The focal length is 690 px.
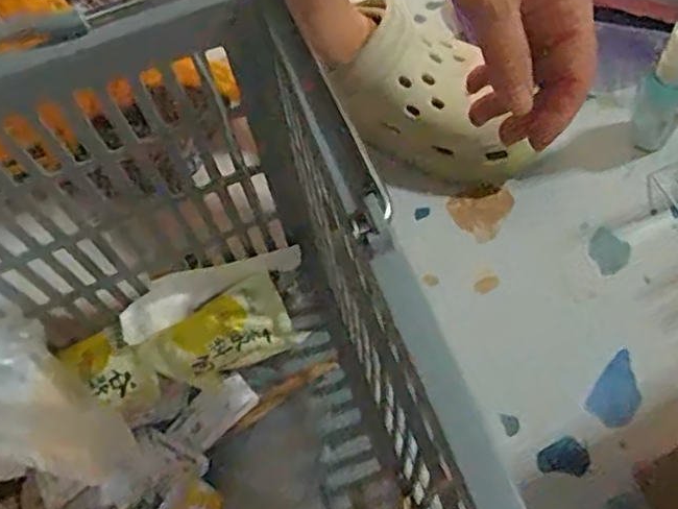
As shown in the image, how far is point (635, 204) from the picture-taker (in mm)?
486

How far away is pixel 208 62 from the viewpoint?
18.39 inches

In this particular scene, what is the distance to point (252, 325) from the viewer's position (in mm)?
468

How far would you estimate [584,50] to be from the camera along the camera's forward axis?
12.69 inches

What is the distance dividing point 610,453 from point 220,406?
246 millimetres

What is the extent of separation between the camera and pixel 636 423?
0.425m

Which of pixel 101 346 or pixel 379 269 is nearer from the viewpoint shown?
pixel 379 269

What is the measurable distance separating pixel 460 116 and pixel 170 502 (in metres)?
0.303

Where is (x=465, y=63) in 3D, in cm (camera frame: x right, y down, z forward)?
(9.5, -14.4, 49.9)

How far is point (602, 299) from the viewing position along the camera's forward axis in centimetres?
45.9

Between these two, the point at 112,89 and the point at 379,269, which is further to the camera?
the point at 112,89

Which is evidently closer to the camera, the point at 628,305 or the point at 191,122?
the point at 628,305

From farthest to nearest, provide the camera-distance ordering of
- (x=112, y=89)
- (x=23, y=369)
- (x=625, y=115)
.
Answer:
(x=625, y=115) → (x=112, y=89) → (x=23, y=369)

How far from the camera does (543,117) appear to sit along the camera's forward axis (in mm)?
334

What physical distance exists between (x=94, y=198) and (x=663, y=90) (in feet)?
1.347

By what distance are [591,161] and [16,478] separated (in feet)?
1.418

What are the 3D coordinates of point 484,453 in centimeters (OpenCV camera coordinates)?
(4.5, 6.0, 21.4)

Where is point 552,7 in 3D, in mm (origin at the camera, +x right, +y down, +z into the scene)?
(102, -118, 311)

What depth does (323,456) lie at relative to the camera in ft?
1.447

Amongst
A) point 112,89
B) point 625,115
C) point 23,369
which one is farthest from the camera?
point 625,115

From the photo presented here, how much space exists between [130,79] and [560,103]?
0.921 ft

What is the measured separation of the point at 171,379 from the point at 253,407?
0.180 ft

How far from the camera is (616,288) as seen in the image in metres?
0.463
